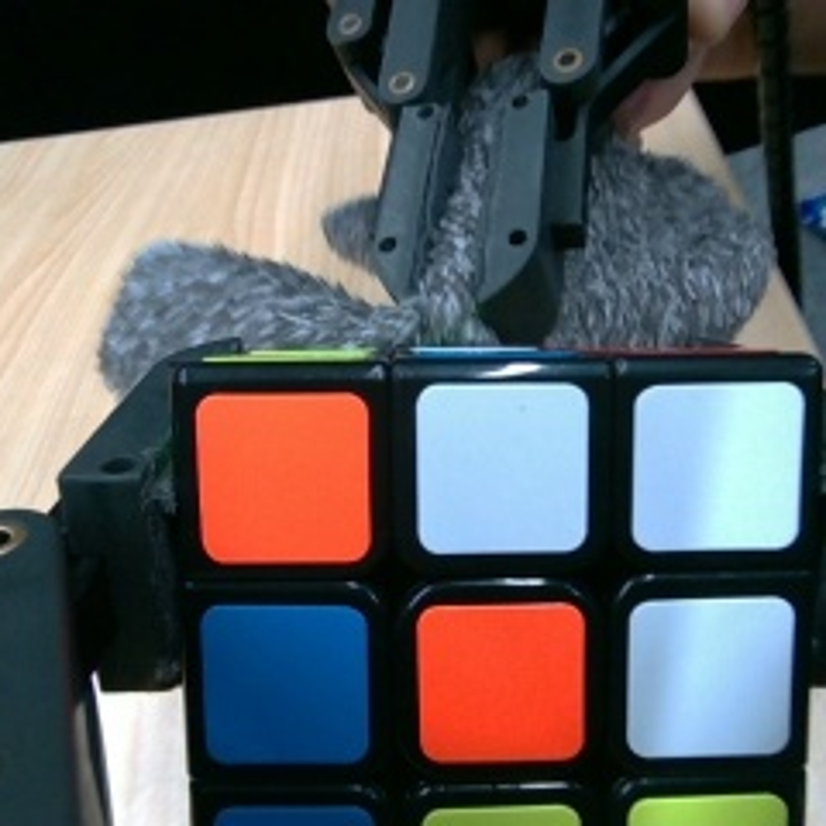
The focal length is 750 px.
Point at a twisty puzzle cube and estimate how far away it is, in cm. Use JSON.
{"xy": [497, 531], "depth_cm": 7.2}
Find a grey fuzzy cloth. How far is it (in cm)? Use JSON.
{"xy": [669, 266], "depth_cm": 15.0}
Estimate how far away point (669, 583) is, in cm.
7.1
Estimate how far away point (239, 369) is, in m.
0.072
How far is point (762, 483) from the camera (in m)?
0.071
